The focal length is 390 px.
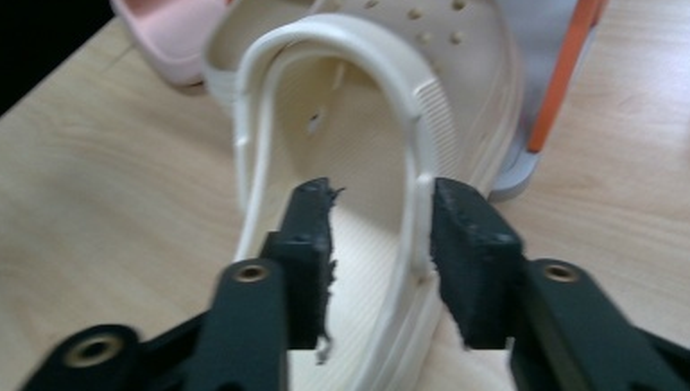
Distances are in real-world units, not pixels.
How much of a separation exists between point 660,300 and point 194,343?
0.19 metres

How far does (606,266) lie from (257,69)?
0.18 meters

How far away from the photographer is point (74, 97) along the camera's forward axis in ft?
1.24

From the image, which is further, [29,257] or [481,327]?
[29,257]

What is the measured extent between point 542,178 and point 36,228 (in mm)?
354

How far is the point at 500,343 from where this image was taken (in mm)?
78

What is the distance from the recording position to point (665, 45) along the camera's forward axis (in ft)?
0.77

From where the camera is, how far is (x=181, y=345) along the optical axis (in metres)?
0.07

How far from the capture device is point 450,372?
6.89 inches

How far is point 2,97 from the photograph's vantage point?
438 mm

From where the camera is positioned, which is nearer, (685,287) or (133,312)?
(685,287)

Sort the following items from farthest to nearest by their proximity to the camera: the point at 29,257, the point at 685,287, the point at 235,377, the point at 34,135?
the point at 34,135, the point at 29,257, the point at 685,287, the point at 235,377

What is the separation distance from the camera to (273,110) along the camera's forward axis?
0.17m

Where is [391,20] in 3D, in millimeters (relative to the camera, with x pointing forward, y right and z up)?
(206, 25, 93)

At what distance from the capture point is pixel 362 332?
19.4cm

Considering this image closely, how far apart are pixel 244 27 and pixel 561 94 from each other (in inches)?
7.95

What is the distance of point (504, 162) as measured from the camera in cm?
20.8

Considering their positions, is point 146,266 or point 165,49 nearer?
point 146,266

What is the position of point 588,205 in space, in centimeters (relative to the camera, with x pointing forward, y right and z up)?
(19.7, 12.5, -0.5)

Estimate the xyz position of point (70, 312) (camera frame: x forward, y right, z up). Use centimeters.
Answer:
(24.7, -17.3, -7.4)

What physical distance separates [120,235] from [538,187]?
26.8 cm

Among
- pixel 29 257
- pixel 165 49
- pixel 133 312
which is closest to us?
pixel 133 312

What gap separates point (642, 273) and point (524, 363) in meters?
0.15
